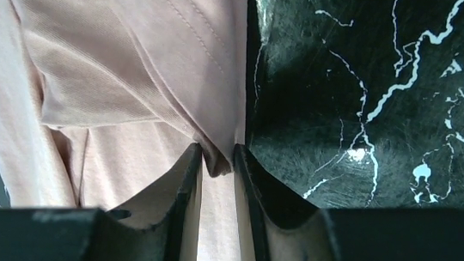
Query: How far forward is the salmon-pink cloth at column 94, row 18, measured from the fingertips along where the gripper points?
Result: 41 millimeters.
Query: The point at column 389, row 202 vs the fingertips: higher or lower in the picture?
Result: Lower.
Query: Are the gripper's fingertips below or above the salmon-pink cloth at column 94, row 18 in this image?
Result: Below.
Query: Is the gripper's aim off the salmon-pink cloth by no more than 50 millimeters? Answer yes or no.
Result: No.
